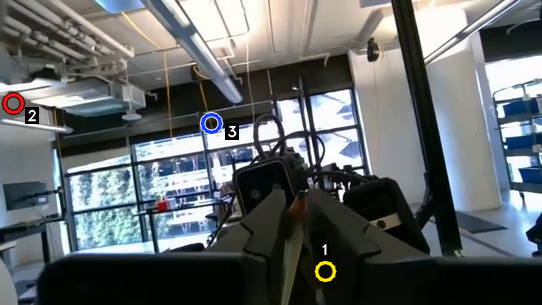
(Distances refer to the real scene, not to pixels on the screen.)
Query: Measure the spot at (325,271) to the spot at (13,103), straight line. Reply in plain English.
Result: The distance from the spot at (325,271) to the spot at (13,103) is 5.12 m.
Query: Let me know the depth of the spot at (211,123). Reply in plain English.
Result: The distance between the lens and the spot at (211,123) is 4.76 m.
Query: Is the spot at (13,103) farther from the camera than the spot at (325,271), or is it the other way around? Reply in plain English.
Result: Of the spot at (13,103) and the spot at (325,271), the one with the larger depth is the spot at (13,103).
